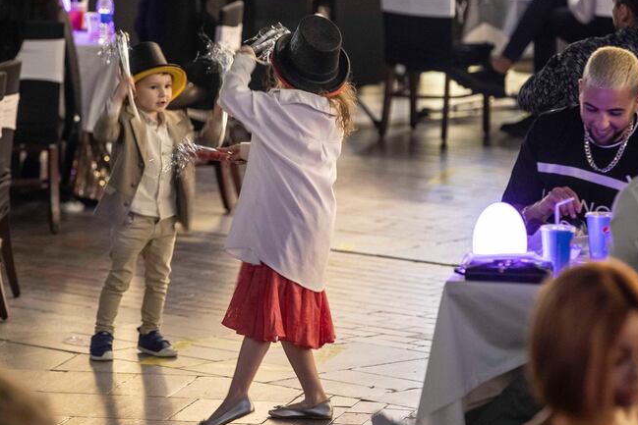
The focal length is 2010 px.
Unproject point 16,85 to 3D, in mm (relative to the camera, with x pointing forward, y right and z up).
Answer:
(8953, -1352, 566)

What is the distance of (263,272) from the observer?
21.0ft

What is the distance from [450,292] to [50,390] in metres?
2.48

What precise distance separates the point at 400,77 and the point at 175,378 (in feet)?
35.5

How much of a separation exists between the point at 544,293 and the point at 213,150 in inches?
136

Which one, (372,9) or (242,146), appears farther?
(372,9)

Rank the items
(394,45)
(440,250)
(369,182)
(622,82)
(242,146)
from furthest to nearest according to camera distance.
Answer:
(394,45) → (369,182) → (440,250) → (242,146) → (622,82)

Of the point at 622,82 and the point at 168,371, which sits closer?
the point at 622,82

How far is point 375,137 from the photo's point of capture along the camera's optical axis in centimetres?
1543

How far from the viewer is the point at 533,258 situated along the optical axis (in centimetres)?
516

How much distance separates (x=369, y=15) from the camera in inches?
688

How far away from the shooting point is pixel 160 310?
7709mm

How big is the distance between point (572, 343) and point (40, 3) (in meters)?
8.16

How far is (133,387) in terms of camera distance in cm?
721

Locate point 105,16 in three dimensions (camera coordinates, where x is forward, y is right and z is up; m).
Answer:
(11.71, -1.25, 1.15)

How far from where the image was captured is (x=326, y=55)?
635cm

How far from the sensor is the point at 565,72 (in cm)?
719

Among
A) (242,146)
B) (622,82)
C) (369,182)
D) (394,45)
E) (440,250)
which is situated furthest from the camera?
(394,45)

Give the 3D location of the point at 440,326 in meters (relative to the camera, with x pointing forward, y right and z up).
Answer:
(5.14, 0.31, -0.29)

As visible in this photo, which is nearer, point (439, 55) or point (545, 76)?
point (545, 76)

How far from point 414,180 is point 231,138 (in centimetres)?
147

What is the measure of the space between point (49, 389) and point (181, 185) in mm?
924

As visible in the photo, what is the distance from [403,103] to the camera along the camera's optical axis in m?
18.1
